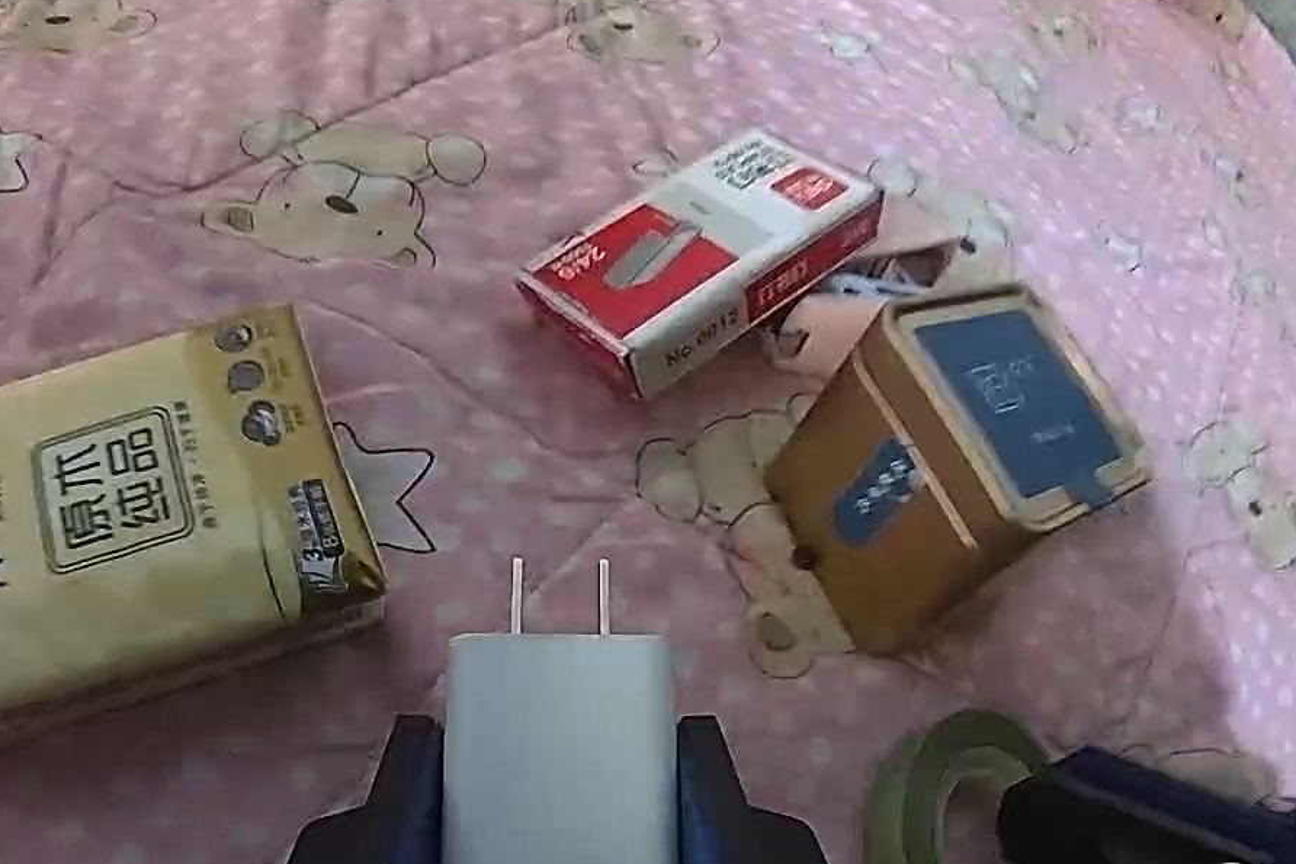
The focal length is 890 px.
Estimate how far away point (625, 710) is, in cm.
11.2
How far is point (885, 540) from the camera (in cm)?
14.8
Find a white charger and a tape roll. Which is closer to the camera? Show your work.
White charger: pixel (557, 735), depth ≈ 11.0 cm
Tape roll: pixel (929, 828), depth ≈ 13.8 cm
Compare the depths: 11.0 < 13.8
Closer: white charger
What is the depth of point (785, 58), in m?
0.267
